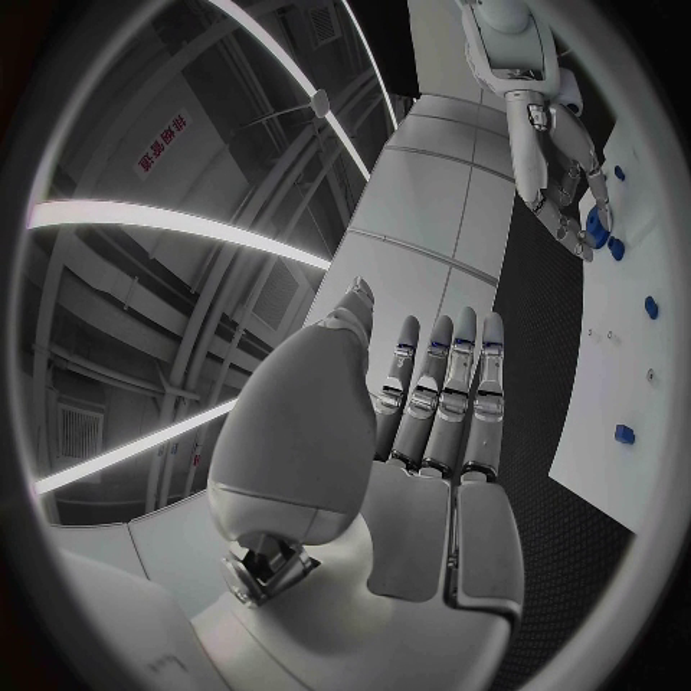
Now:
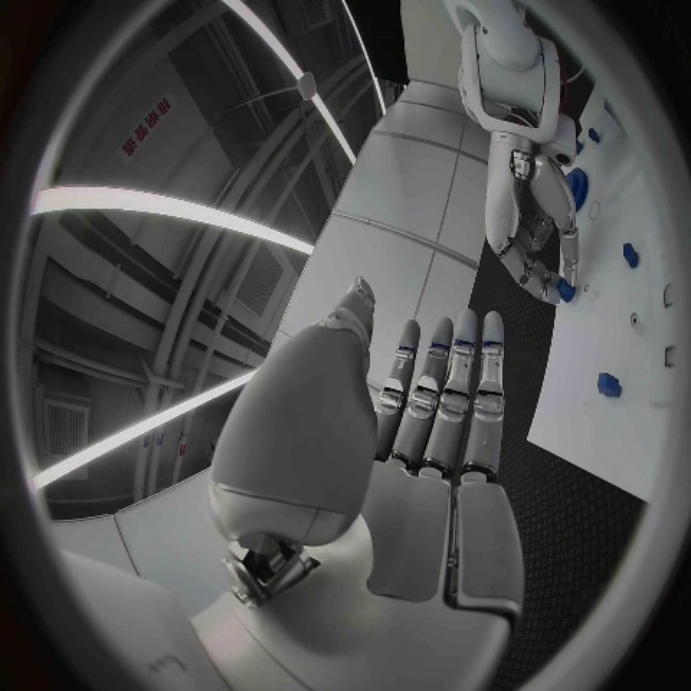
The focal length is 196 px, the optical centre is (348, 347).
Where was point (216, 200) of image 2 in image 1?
[233, 217]
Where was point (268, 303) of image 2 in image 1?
[284, 317]
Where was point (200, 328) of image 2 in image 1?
[217, 342]
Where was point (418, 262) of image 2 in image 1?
[435, 279]
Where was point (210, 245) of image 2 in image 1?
[227, 260]
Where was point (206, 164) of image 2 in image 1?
[222, 181]
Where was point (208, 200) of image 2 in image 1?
[224, 217]
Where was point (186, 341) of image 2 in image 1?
[203, 354]
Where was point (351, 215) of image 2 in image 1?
[367, 231]
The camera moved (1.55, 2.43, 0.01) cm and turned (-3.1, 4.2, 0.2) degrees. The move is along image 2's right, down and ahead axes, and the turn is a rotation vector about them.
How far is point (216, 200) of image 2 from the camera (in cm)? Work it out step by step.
Same point in image 1: (233, 217)
Lens distortion: too large to triangulate
Depth by eye ≈ 182.2 cm
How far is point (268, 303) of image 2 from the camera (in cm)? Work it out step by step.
Same point in image 1: (284, 317)
Lens distortion: small
Corrected for the turn = (284, 317) rotated by (3.1, -4.2, -0.2) degrees = (267, 305)
Disparity in y = 305 − 303 = 2 px, too small to triangulate
Depth by eye ≈ 340.5 cm
